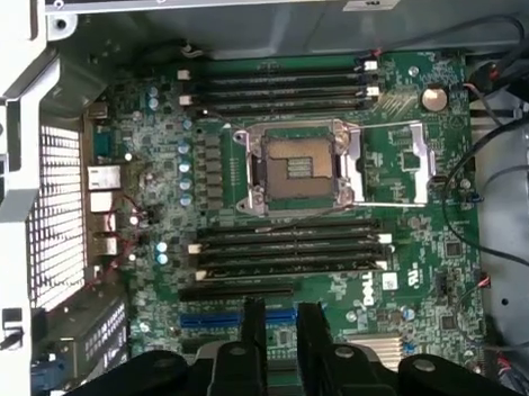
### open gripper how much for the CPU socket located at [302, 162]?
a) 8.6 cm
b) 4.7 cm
a)

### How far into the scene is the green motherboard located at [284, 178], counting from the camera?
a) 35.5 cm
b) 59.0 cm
a)

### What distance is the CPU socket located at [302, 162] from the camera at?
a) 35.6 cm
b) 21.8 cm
a)

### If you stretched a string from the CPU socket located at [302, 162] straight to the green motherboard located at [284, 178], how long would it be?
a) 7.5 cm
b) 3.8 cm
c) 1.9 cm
c)

